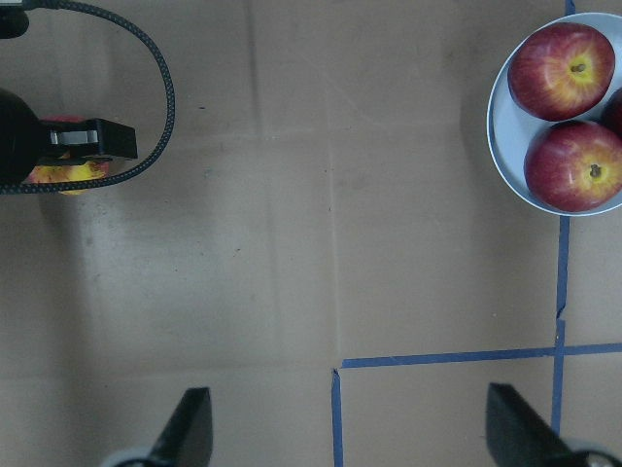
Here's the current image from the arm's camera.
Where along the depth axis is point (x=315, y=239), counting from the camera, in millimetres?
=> roughly 451 mm
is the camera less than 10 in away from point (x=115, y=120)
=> no
